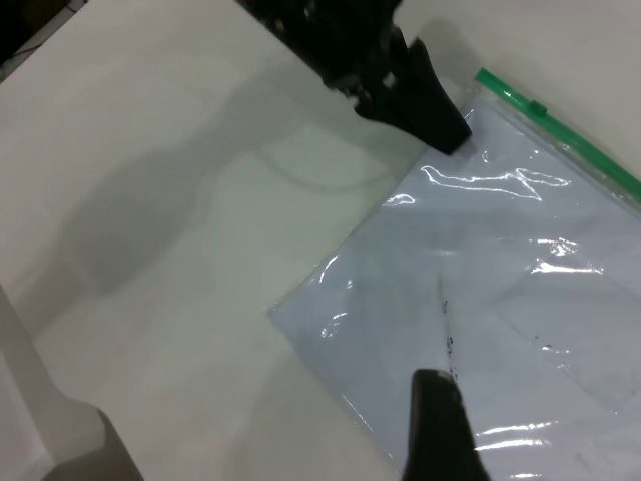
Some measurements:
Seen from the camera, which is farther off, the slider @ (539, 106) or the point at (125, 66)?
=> The point at (125, 66).
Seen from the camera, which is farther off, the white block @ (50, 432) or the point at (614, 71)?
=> The white block @ (50, 432).
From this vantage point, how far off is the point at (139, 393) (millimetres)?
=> 460mm.
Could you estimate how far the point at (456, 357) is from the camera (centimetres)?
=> 37.7cm.
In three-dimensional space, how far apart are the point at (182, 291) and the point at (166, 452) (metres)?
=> 0.121m.
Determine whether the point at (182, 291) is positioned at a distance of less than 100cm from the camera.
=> Yes.
